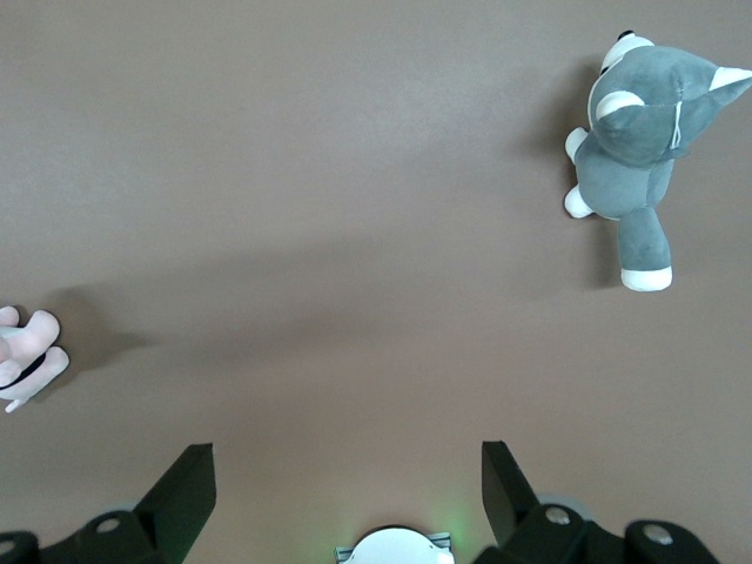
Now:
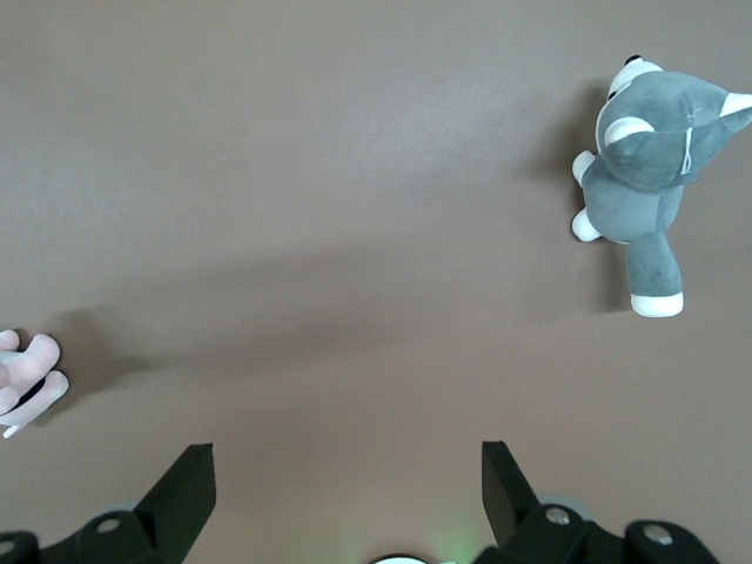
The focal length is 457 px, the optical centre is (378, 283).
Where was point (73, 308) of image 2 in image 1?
[72, 285]
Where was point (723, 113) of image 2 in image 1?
[712, 87]
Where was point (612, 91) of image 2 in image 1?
[605, 66]
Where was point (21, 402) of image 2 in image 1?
[23, 376]
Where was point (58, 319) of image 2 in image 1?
[57, 295]
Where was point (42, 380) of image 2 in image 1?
[43, 355]
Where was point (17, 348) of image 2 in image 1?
[17, 324]
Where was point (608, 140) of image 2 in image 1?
[599, 114]
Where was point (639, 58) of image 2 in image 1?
[632, 33]
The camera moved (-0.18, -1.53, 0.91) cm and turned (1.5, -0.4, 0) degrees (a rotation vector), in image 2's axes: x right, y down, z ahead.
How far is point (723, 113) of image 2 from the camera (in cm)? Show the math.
Same point in image 1: (712, 87)
Lens distortion: small
Corrected for the turn = (712, 87) rotated by (-1.5, 0.4, 0) degrees = (713, 100)
Parallax in y = 100 - 113 = -13 px
Pixels from centre = 100 - 283 = -183 px
Depth = (focal length * move down - pixels from centre * move ahead) / parallax = (457 * (-1.53) - (-183) * 0.91) / (-13) = (-699.21 - (-166.53)) / (-13) = -532.68 / (-13) = 41.0 cm
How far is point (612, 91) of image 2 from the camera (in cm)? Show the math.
Same point in image 1: (605, 66)
Lens distortion: small
Corrected for the turn = (605, 66) rotated by (-1.5, 0.4, 0) degrees = (606, 80)
Parallax in y = 80 - 91 = -11 px
Pixels from centre = 80 - 283 = -203 px
Depth = (focal length * move down - pixels from centre * move ahead) / parallax = (457 * (-1.53) - (-203) * 0.91) / (-11) = (-699.21 - (-184.73)) / (-11) = -514.48 / (-11) = 46.8 cm
